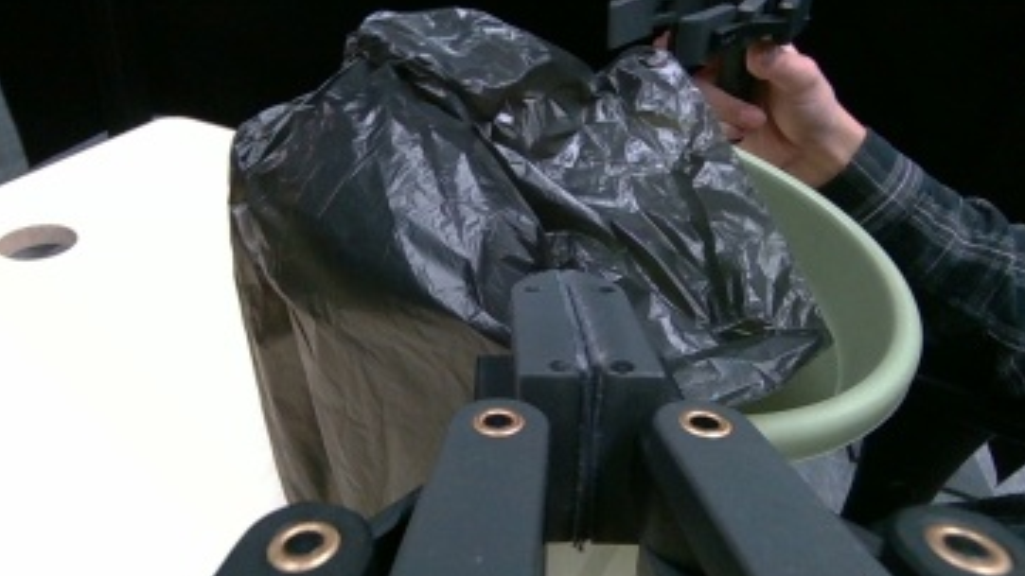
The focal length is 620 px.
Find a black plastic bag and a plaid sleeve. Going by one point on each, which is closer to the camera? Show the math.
Black plastic bag: pixel (475, 163), depth ~ 17.0 cm
Plaid sleeve: pixel (1012, 288), depth ~ 43.0 cm
Comparison: 17.0 < 43.0
Answer: black plastic bag
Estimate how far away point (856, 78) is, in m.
1.152
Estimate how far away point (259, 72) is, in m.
1.503
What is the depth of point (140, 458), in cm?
32.6
